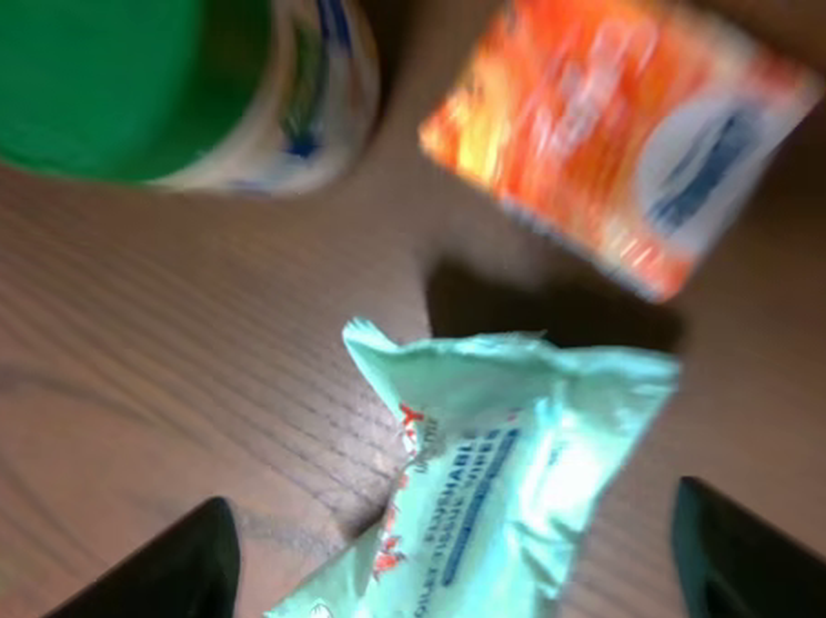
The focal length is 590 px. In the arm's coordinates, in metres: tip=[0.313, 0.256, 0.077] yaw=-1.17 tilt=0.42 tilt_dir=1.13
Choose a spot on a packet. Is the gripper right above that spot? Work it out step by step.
Packet: at (524, 415)
Where the gripper would land: (498, 447)
Gap right in the picture ≈ 0.005 m
Gap up in the picture ≈ 0.007 m
Picture right, in the arm's axes = (cos(yaw), sin(yaw)) = (cos(-1.17), sin(-1.17)) = (0.390, -0.921)
Picture up, in the arm's axes = (-sin(yaw), cos(yaw)) = (0.921, 0.390)
Move = gap right * picture right + gap up * picture up = 0.005 * (0.390, -0.921) + 0.007 * (0.921, 0.390) = (0.008, -0.002) m
Goal = tip + move = (0.313, 0.256) + (0.008, -0.002) = (0.321, 0.254) m
Distance to move = sqrt(0.008^2 + (-0.002)^2) = 0.008 m
Lined up (within 0.02 m)? 0.008 < 0.02, so yes
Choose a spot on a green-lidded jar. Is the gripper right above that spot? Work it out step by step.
Green-lidded jar: at (177, 93)
Where the gripper would land: (498, 447)
Gap right in the picture ≈ -0.044 m
Gap up in the picture ≈ 0.072 m
Picture right, in the arm's axes = (cos(yaw), sin(yaw)) = (cos(-1.17), sin(-1.17)) = (0.390, -0.921)
Picture up, in the arm's axes = (-sin(yaw), cos(yaw)) = (0.921, 0.390)
Move = gap right * picture right + gap up * picture up = -0.044 * (0.390, -0.921) + 0.072 * (0.921, 0.390) = (0.049, 0.069) m
Goal = tip + move = (0.313, 0.256) + (0.049, 0.069) = (0.362, 0.325) m
Distance to move = sqrt(0.049^2 + 0.069^2) = 0.085 m
Lined up (within 0.02 m)? 0.085 >= 0.02, so no
